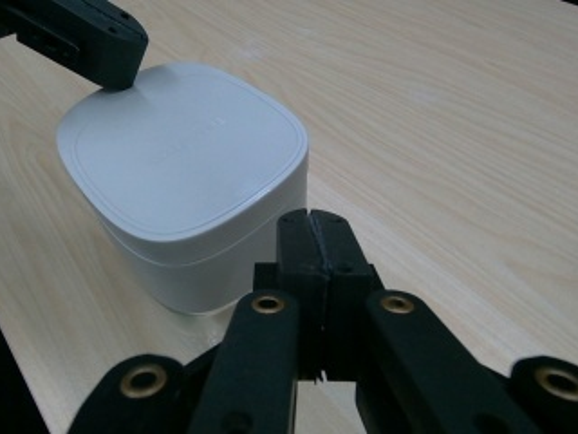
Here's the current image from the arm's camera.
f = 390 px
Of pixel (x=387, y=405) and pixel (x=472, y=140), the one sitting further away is pixel (x=472, y=140).
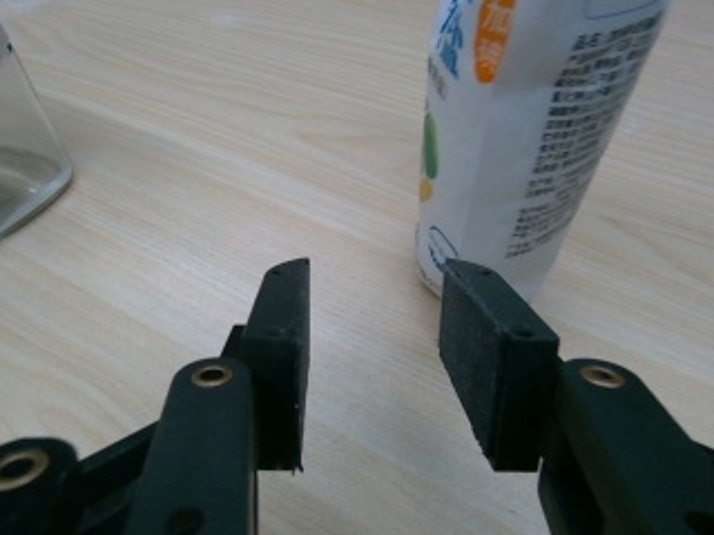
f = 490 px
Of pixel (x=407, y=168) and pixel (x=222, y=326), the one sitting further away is pixel (x=407, y=168).
